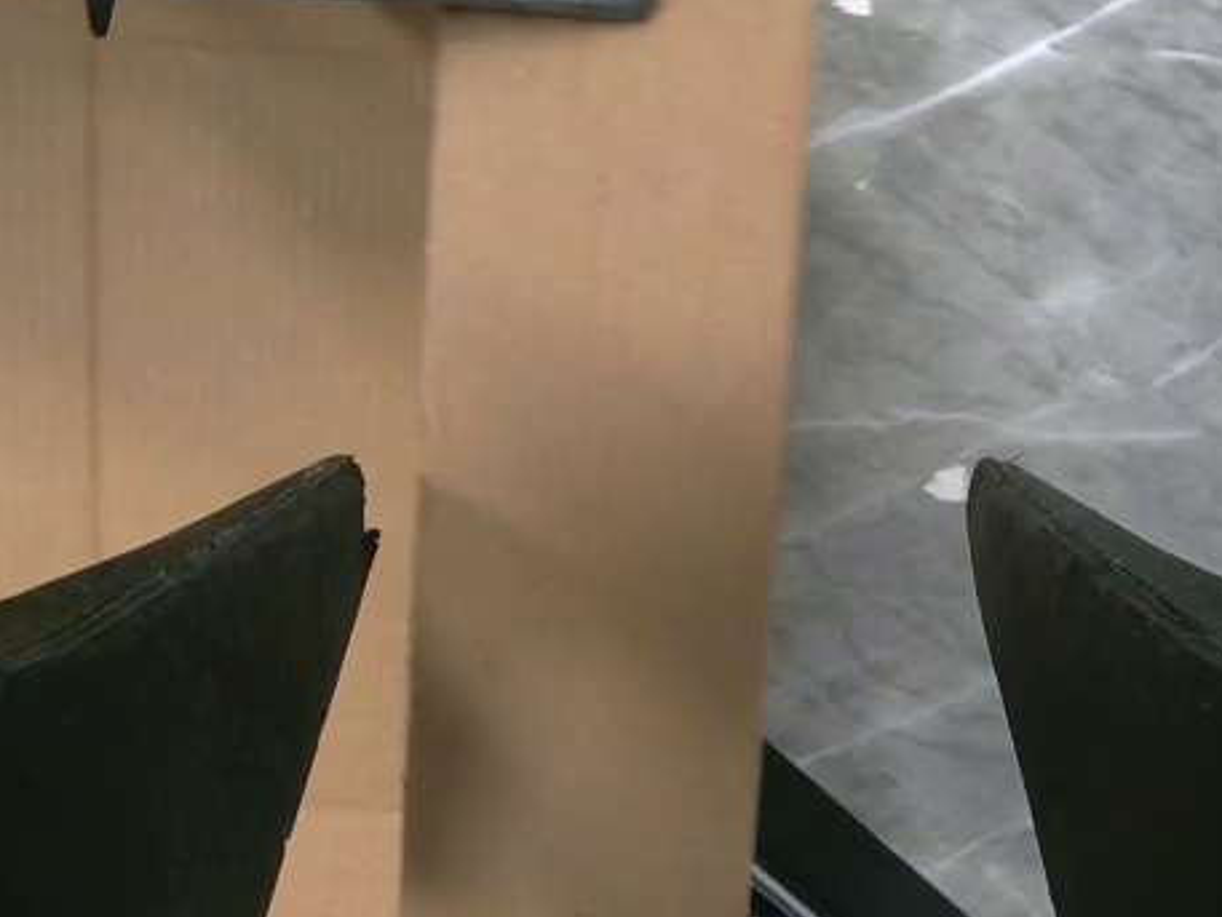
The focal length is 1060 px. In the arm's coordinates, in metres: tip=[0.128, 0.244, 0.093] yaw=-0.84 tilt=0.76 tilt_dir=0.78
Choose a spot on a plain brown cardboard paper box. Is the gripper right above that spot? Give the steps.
Plain brown cardboard paper box: pixel (196, 252)
Going straight down, the gripper lands at: (663, 485)
Gap right in the picture ≈ -0.109 m
Gap up in the picture ≈ 0.032 m
Picture right, in the arm's axes = (cos(yaw), sin(yaw)) = (cos(-0.84), sin(-0.84)) = (0.667, -0.745)
Picture up, in the arm's axes = (-sin(yaw), cos(yaw)) = (0.745, 0.667)
Move = gap right · picture right + gap up · picture up = -0.109 · (0.667, -0.745) + 0.032 · (0.745, 0.667) = (-0.049, 0.103) m
Goal = tip + move = (0.128, 0.244) + (-0.049, 0.103) = (0.079, 0.347) m
Distance to move = √((-0.049)² + 0.103²) = 0.114 m
Lined up (within 0.02 m)? 0.114 ≥ 0.02, so no
